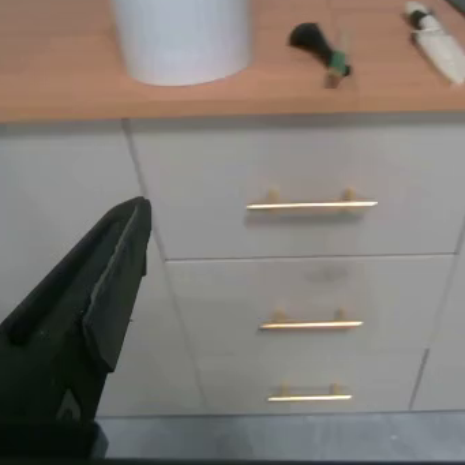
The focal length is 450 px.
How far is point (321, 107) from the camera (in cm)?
44.8
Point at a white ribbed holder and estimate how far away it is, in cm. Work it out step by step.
Pixel: (183, 18)
Opposite edges: (117, 32), (250, 32)
Span in pixels = 250 - 117 = 133 px
True span: about 13.4 cm
Depth = focal length * true span / span in pixels = 450 * 13.4 / 133 = 45.3 cm
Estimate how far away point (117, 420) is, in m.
0.93
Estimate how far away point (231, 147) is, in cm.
49.0
